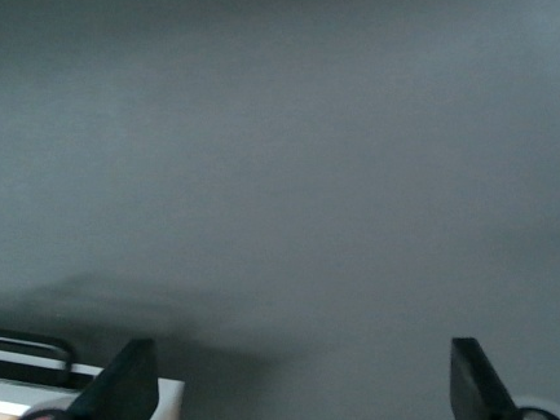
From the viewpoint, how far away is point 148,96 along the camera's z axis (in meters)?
0.519

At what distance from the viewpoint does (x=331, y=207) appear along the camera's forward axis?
525 mm

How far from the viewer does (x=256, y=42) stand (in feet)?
1.641

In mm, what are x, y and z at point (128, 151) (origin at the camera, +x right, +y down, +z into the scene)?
(-156, -61, 532)

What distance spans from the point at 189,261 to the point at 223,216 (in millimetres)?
62

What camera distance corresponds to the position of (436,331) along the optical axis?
1.771ft

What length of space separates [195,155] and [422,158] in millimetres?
235

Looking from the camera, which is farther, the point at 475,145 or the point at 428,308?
the point at 428,308

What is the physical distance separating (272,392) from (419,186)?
0.278 metres

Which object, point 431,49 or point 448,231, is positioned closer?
point 431,49

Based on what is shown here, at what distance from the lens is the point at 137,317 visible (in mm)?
564

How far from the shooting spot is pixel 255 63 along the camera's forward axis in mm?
504

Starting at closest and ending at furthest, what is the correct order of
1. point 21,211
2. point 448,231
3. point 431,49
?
point 431,49, point 448,231, point 21,211

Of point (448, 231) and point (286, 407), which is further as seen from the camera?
point (286, 407)

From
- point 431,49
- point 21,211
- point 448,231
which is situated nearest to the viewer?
point 431,49

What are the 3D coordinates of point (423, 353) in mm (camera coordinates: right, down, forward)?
(158, 157, 546)

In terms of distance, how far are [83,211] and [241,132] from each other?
0.614 ft

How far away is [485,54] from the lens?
1.583ft

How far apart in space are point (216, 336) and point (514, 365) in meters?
0.328

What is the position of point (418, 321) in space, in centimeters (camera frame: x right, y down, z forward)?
(15.1, 12.0, 53.9)

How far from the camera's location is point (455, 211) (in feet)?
1.687

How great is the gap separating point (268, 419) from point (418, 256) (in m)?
0.247

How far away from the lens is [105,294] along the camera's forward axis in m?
0.562
